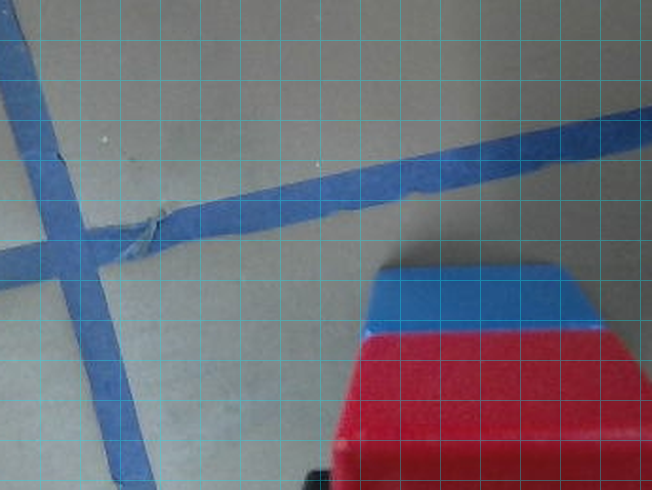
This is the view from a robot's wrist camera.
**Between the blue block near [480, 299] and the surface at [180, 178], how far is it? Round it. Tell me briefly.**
Roughly 8 centimetres.

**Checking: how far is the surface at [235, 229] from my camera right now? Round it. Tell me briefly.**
Its depth is about 22 centimetres.

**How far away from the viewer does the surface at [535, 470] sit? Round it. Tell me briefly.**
The surface at [535, 470] sits about 12 centimetres away.

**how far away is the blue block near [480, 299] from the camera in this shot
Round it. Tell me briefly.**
It's roughly 19 centimetres from the lens.

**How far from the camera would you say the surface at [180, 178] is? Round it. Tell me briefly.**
I'd estimate 22 centimetres.

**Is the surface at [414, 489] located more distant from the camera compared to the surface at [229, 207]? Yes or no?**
no

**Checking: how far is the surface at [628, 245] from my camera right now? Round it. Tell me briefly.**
I'd say 21 centimetres.

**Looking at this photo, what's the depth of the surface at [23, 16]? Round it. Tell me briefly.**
I'd say 22 centimetres.

